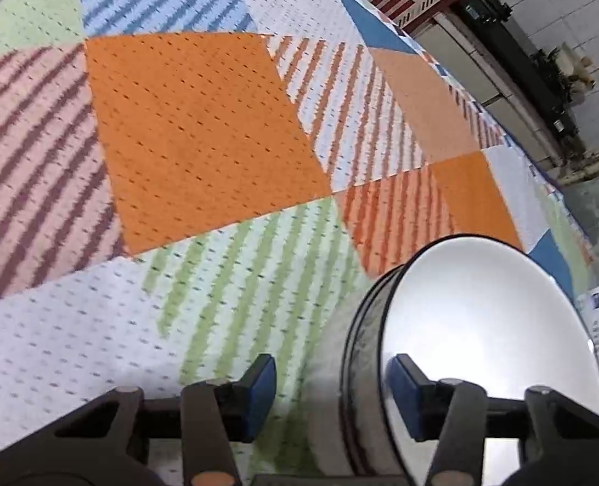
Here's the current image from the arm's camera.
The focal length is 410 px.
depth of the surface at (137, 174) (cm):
17.4
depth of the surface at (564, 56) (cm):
112.1
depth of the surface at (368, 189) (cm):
26.5
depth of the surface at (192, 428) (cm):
7.7
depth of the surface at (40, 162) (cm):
14.8
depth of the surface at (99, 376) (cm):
13.7
